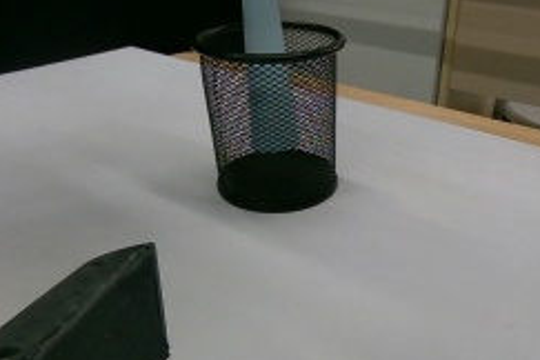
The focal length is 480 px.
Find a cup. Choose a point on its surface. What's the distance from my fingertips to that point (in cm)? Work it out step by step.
Where the fingertips would meet: at (381, 258), depth ~ 11.2 cm
Cup: at (272, 116), depth ~ 27.4 cm
Ahead = object depth - fingertip depth = 27.4 - 11.2 = 16.2 cm
Right of the fingertips ~ -4.9 cm
Down from the fingertips ~ -7.1 cm
Total distance = sqrt(ahead**2 + right**2 + down**2) = sqrt(16.2**2 + (-4.9)**2 + (-7.1)**2) = 18.4 cm
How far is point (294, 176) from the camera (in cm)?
29.9
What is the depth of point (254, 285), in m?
0.248
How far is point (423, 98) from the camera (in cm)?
154.8
